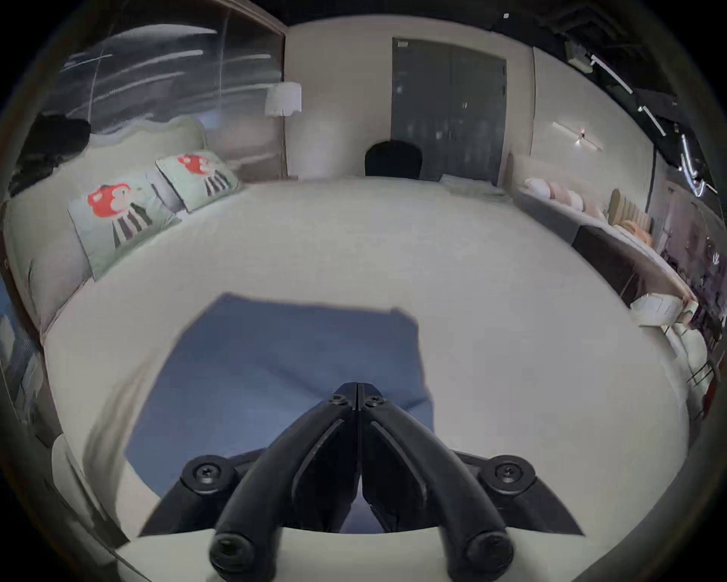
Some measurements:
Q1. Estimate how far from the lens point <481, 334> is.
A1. roughly 21 centimetres

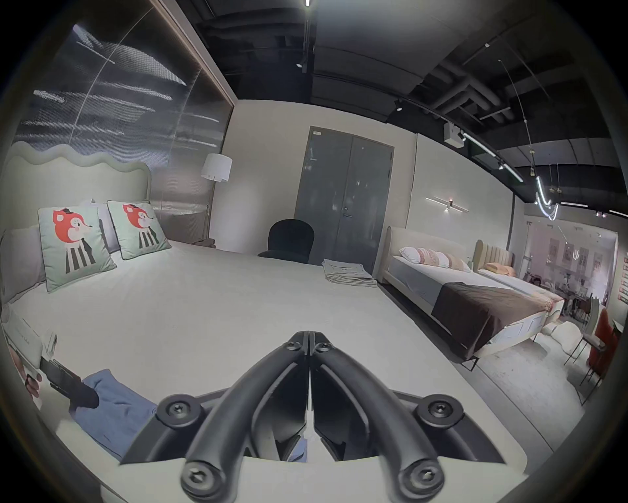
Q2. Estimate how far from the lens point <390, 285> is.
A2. roughly 271 centimetres

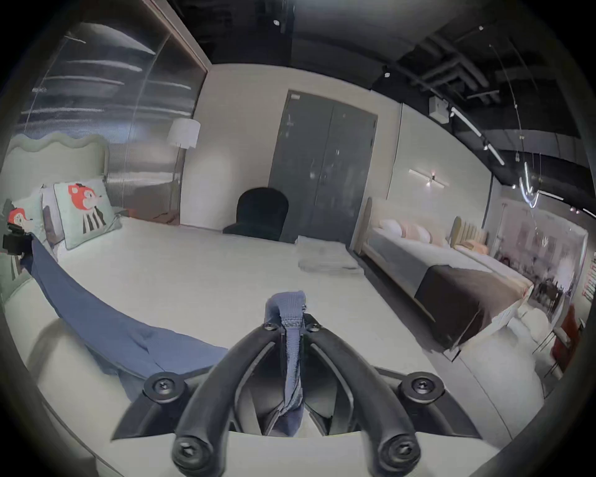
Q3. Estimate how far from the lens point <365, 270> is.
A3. roughly 219 centimetres

